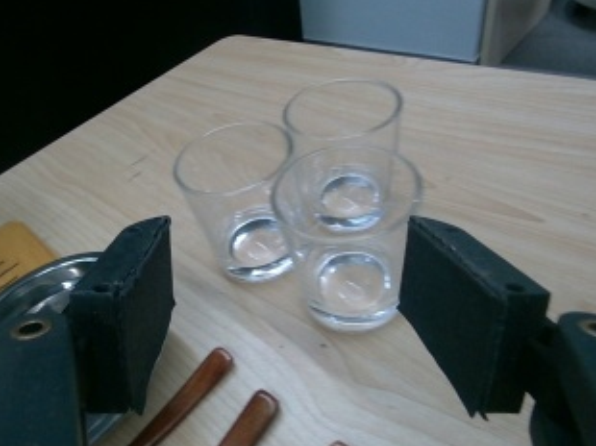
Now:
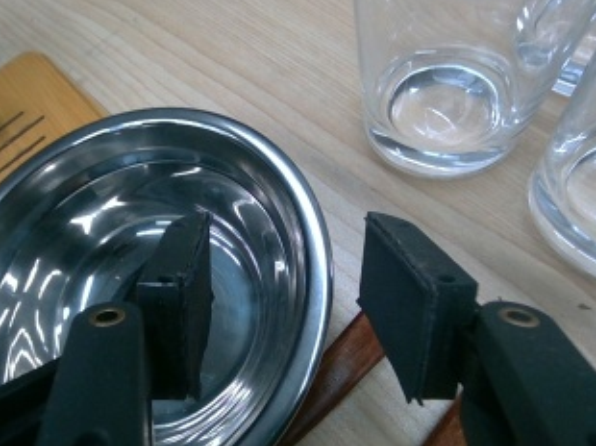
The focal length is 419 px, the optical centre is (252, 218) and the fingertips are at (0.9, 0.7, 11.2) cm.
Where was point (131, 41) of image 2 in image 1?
[82, 211]
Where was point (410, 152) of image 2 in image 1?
[243, 269]
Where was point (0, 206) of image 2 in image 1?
out of view
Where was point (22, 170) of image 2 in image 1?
out of view
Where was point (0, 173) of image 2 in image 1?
out of view
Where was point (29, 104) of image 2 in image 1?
[8, 256]
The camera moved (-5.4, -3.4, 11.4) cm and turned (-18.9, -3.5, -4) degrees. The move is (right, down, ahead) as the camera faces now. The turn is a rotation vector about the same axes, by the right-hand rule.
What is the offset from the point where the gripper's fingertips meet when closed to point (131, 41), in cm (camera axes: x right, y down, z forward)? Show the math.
In image 1: (82, 211)
Lens distortion: small
With the camera's turn undone = (82, 211) rotated by (18.9, 3.5, 4) degrees = (107, 57)
Parallax in x = 107 − 131 = -24 px
Pixels from centre = 107 − 252 = -145 px
Depth = (focal length × move right − pixels from centre × move ahead) / parallax = (419 × (-5.4) − (-145) × 11.4) / (-24) = (-2262.6 − (-1653)) / (-24) = -609.6 / (-24) = 25.4 cm
Right of the camera = (x − centre x) × depth / focal length = (131 − 252) × 25.4 / 419 = -7.3 cm
Down from the camera = (y − centre y) × depth / focal length = (41 − 218) × 25.4 / 419 = -10.7 cm
Offset = (right, down, depth) − fingertips = (-7.3, -10.7, 25.4) − (0.9, 0.7, 11.2) = (-8.2, -11.4, 14.2) cm
Would closing now pinch that exact spot? no
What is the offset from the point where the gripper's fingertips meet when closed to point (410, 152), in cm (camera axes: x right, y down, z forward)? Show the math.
In image 1: (243, 269)
Lens distortion: small
With the camera's turn undone = (243, 269) rotated by (18.9, 3.5, 4) degrees = (270, 129)
Parallax in x = 270 − 410 = -140 px
Pixels from centre = 270 − 252 = 18 px
Depth = (focal length × move right − pixels from centre × move ahead) / parallax = (419 × (-5.4) − 18 × 11.4) / (-140) = (-2262.6 − 205.2) / (-140) = -2467.8 / (-140) = 17.6 cm
Right of the camera = (x − centre x) × depth / focal length = (410 − 252) × 17.6 / 419 = 6.6 cm
Down from the camera = (y − centre y) × depth / focal length = (152 − 218) × 17.6 / 419 = -2.8 cm
Offset = (right, down, depth) − fingertips = (6.6, -2.8, 17.6) − (0.9, 0.7, 11.2) = (5.7, -3.5, 6.4) cm
Would closing now pinch that exact spot? no
